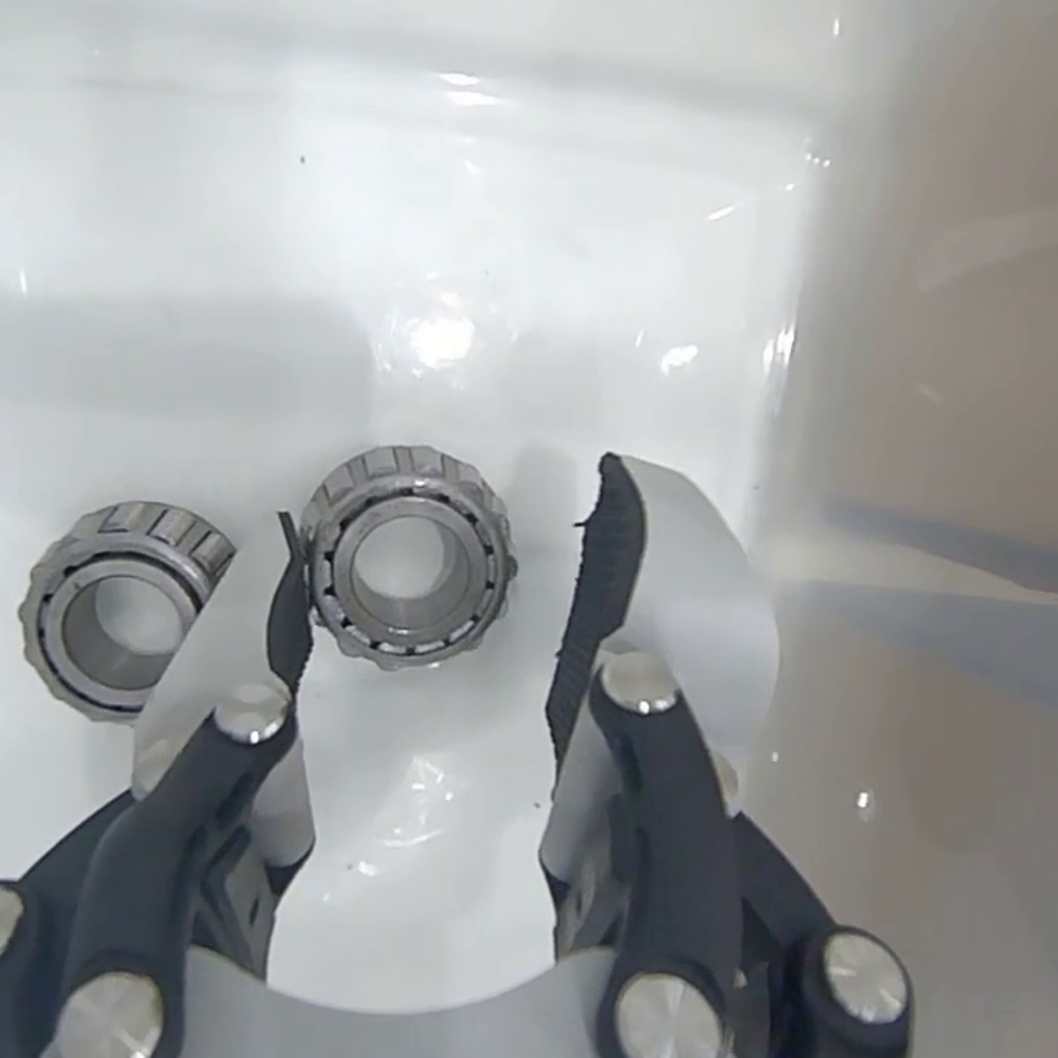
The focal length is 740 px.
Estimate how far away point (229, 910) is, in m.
0.077
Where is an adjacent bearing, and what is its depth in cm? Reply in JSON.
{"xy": [111, 601], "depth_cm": 12.7}
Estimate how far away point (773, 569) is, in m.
0.138
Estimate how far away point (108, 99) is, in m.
0.119
